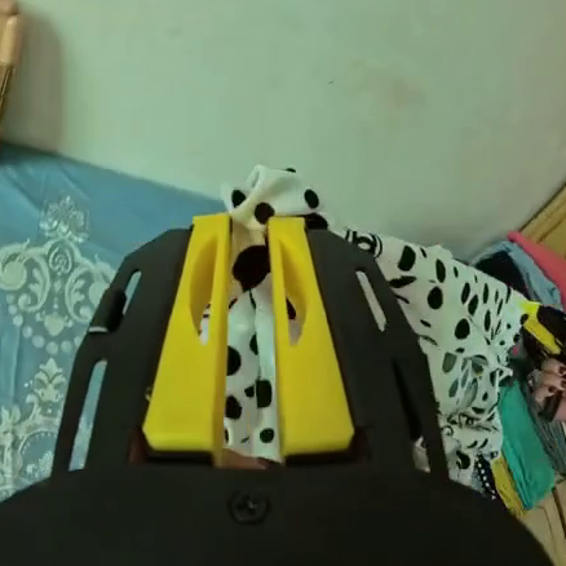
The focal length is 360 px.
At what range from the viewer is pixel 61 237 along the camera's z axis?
81.1 cm

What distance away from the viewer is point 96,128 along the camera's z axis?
929 millimetres

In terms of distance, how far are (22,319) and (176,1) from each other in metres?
0.85

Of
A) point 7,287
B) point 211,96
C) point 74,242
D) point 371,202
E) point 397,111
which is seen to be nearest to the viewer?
point 7,287

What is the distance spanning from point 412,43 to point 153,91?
0.83m

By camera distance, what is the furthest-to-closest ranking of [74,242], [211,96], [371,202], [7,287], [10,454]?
1. [371,202]
2. [211,96]
3. [74,242]
4. [7,287]
5. [10,454]

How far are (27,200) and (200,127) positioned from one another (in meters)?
0.56

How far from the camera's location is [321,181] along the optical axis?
1259mm

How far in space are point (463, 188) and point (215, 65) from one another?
1.30 meters

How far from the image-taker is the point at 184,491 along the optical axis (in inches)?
2.12

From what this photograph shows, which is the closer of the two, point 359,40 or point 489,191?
point 359,40

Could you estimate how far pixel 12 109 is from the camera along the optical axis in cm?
78.3

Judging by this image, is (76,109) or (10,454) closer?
(10,454)

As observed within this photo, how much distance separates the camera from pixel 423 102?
1.17m

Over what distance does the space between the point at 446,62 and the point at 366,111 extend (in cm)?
35.0

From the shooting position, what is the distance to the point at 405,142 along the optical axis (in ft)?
4.26

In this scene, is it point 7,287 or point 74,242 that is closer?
point 7,287

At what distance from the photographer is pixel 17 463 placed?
0.50 m

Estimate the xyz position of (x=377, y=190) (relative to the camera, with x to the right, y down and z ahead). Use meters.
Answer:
(0.405, -0.378, 1.472)

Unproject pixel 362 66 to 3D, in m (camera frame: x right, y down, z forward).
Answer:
(0.265, -0.668, 1.001)

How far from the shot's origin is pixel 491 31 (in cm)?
97.7

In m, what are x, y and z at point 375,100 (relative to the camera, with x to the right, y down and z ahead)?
(0.326, -0.606, 1.112)

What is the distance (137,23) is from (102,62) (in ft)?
0.48
